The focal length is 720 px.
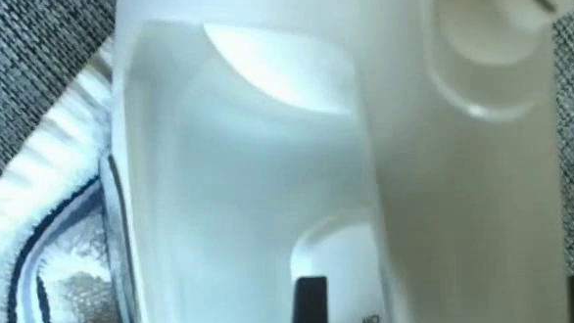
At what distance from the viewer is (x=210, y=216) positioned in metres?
0.212

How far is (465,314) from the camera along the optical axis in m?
0.122

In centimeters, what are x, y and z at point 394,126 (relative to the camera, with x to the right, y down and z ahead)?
(1.8, -0.6, 12.2)

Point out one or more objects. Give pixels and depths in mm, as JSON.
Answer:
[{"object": "long white handle", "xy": [481, 214], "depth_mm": 119}]

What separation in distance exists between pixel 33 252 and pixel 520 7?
0.557 ft

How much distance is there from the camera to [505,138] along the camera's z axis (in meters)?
0.117

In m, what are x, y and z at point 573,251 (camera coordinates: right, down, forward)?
(0.117, 0.037, 0.287)

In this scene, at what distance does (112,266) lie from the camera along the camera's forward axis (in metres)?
0.225

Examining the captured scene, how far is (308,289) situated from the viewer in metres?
0.151

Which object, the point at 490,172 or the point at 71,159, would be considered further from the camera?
the point at 71,159

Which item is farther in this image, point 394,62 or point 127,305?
point 127,305

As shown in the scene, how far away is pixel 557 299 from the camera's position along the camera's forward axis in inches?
4.86

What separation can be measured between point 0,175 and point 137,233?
59 millimetres

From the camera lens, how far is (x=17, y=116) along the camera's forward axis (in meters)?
0.237

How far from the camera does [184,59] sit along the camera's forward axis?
0.196 meters

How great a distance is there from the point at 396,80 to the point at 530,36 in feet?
0.072

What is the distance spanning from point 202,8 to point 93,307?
114 millimetres
